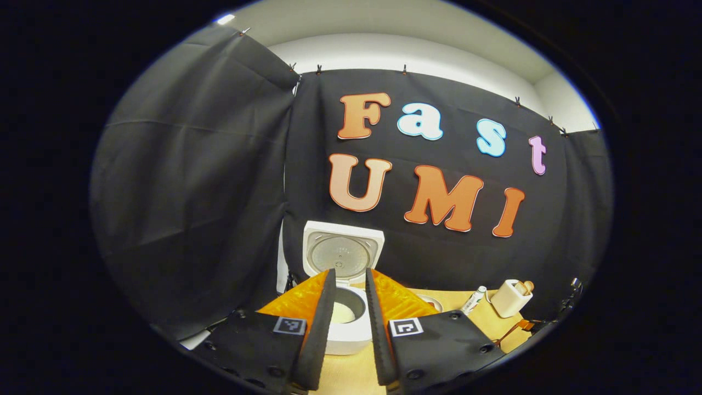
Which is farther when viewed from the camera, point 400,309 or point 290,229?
point 290,229

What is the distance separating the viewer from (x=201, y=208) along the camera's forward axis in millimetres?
479

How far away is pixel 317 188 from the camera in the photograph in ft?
3.239

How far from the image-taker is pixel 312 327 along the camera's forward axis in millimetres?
61

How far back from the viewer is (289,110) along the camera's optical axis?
88.8 centimetres

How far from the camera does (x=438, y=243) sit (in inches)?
30.88

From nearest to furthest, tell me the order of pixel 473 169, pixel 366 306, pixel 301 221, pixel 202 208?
pixel 366 306, pixel 202 208, pixel 473 169, pixel 301 221

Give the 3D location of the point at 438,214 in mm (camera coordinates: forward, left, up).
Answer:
(767, -415, -77)

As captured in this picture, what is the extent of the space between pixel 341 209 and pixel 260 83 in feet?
2.904

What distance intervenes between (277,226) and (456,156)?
41.89 inches

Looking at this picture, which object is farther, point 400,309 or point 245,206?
point 245,206

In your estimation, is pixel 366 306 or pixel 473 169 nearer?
pixel 366 306

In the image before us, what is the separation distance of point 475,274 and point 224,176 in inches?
53.91

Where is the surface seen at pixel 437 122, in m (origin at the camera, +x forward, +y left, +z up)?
(0.719, -0.426, 0.441)

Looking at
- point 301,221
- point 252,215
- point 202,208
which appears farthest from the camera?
point 301,221

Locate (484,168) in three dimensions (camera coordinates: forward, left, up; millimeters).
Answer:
(672, -656, 183)

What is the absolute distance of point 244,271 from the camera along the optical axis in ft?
2.394

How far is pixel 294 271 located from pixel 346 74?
1511 millimetres

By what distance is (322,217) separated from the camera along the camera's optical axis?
3.335ft

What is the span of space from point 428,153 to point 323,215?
27.00 inches

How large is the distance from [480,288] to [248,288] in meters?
1.146

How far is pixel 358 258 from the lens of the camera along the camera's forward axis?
0.524m

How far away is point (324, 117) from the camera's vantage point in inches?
34.94
